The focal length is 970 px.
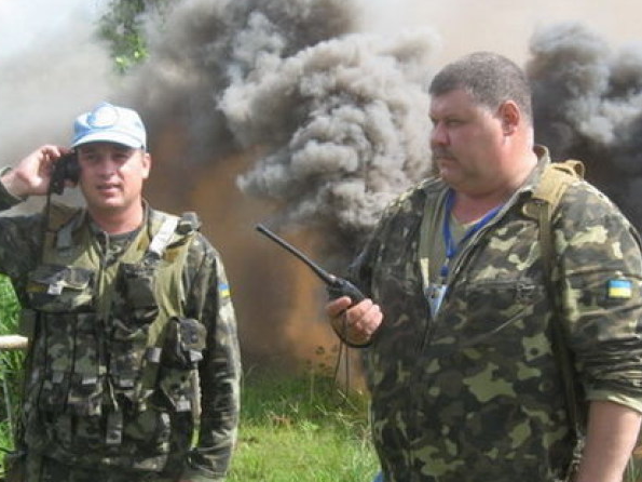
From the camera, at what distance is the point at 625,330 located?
2.22 meters

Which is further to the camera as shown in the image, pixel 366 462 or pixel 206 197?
pixel 206 197

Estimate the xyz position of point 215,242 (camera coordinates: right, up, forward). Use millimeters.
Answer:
(-1334, -20, 12311)

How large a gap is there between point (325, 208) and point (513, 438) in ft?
24.8

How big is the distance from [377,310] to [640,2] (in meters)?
13.3

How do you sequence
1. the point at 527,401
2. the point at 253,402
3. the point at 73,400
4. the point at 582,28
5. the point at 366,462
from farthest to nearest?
the point at 582,28 → the point at 253,402 → the point at 366,462 → the point at 73,400 → the point at 527,401

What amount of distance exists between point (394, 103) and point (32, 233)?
7862 millimetres

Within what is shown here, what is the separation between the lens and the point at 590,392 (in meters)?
2.25

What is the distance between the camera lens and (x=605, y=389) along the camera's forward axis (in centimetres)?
222

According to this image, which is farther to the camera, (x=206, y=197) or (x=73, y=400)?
(x=206, y=197)

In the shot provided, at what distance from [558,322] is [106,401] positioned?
138 cm

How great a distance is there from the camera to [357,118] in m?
10.2

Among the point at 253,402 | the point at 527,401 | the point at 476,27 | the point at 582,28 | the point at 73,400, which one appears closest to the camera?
the point at 527,401

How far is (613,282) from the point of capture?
2.25 m

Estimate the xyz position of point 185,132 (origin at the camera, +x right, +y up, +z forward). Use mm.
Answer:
(-1704, 1359, 12215)

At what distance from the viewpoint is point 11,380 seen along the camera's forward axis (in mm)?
7126

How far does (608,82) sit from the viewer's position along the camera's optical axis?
10183mm

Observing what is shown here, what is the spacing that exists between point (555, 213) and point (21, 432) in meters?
1.81

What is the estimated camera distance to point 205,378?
312cm

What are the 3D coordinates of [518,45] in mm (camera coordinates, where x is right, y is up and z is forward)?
(2817, 2778, 13845)

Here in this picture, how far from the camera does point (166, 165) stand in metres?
12.4

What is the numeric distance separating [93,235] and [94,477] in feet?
2.43
